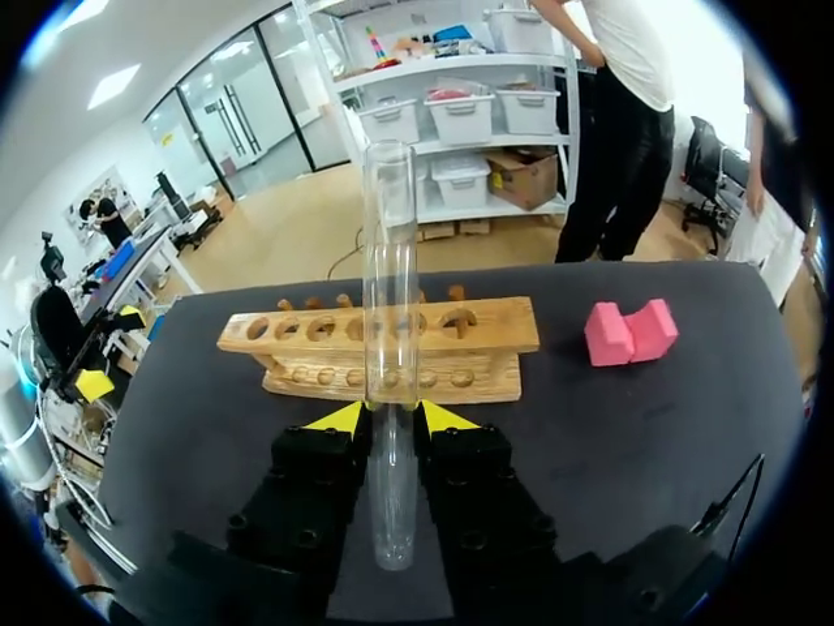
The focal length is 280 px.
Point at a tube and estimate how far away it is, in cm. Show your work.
Pixel: (388, 286)
Endpoints: (365, 356), (417, 356)
Span in the image = 417 - 365 = 52 px
Real span: about 2.0 cm
Distance from the camera = focal length * real span / span in the image = 280 * 2.0 / 52 = 10.8 cm
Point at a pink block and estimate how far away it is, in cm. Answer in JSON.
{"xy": [609, 339], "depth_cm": 16.9}
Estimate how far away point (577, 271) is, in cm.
26.1
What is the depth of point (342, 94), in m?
1.057
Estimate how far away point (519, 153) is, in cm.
123.8
